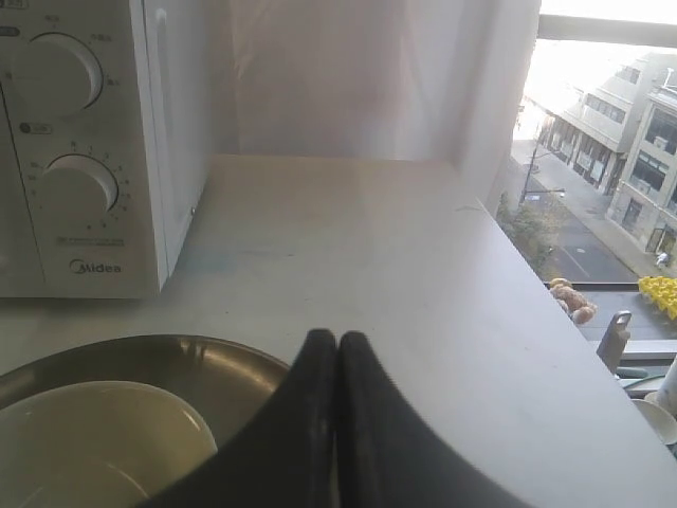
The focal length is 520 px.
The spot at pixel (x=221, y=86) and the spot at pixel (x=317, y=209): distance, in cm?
25.5cm
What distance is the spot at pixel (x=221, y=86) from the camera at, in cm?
74.4cm
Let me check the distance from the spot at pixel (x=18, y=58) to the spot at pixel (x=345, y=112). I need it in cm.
52.9cm
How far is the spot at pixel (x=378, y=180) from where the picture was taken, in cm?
72.4cm
